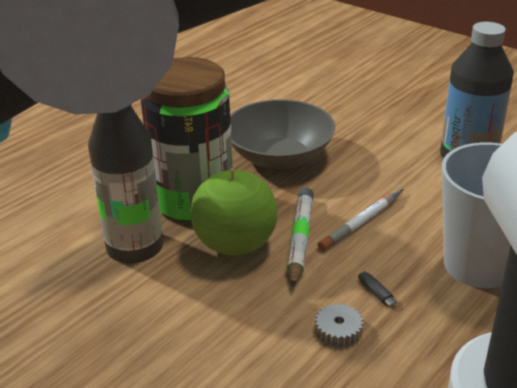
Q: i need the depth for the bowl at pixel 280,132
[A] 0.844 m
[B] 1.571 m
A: A
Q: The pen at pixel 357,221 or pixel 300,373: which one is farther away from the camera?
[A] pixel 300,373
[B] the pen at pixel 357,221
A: B
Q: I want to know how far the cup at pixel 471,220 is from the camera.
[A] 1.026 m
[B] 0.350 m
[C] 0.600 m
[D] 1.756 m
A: C
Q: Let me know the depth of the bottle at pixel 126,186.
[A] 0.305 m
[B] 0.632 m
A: B
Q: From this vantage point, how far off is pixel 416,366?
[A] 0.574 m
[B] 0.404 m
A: A
